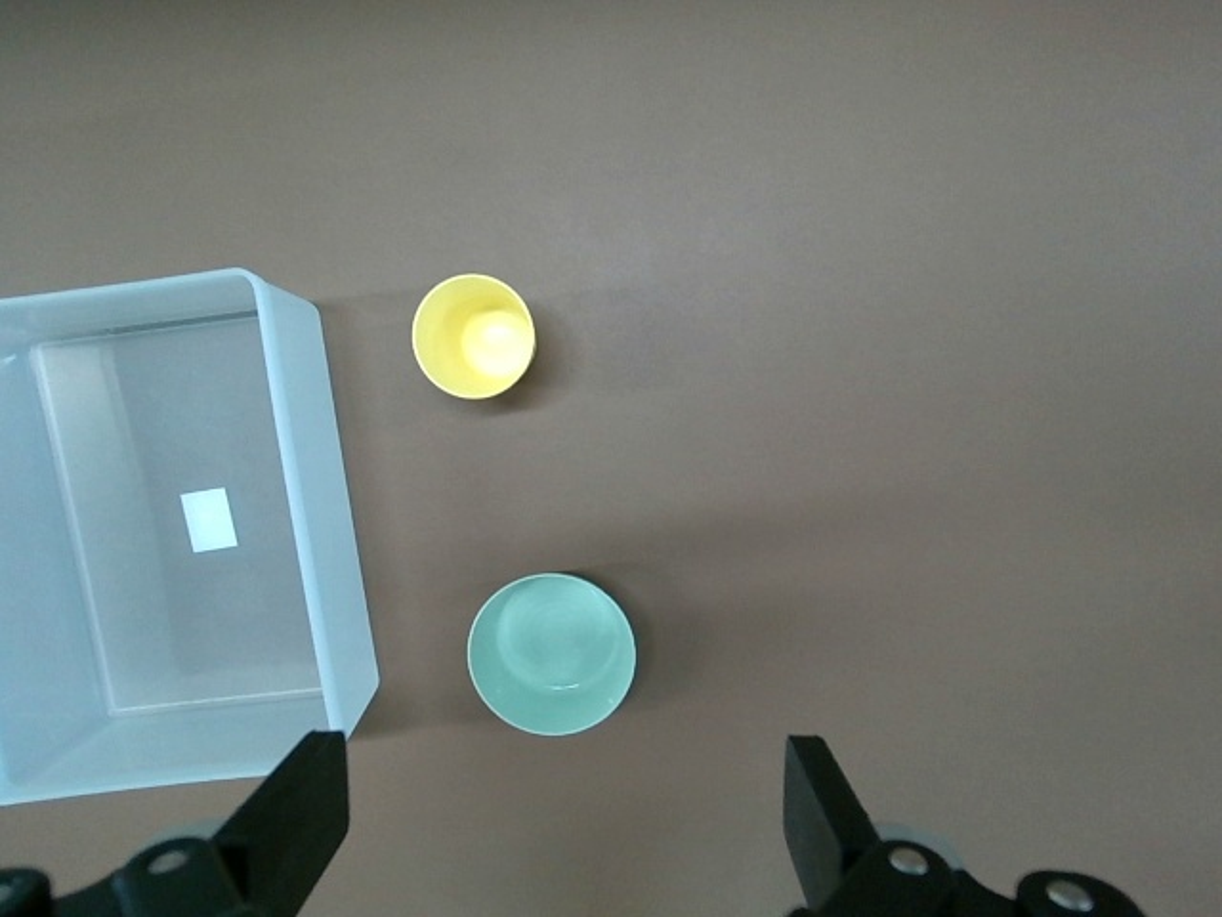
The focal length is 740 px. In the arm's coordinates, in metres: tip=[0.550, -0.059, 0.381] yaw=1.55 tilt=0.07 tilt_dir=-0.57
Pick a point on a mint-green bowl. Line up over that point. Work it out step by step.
Mint-green bowl: pixel (548, 644)
Spot straight below the gripper: (623, 470)
Gap right in the picture: about -0.060 m
Gap up in the picture: about -0.135 m
Picture right, in the arm's axes = (cos(yaw), sin(yaw)) = (cos(1.55), sin(1.55)) = (0.021, 1.000)
Picture up, in the arm's axes = (-sin(yaw), cos(yaw)) = (-1.000, 0.021)
Move = gap right * picture right + gap up * picture up = -0.060 * (0.021, 1.000) + (-0.135) * (-1.000, 0.021) = (0.134, -0.063) m
New position = tip + move = (0.550, -0.059) + (0.134, -0.063) = (0.684, -0.122) m
Length of the move = sqrt(0.134^2 + (-0.063)^2) = 0.148 m
Lined up already (within 0.02 m)? 0.148 >= 0.02, so no
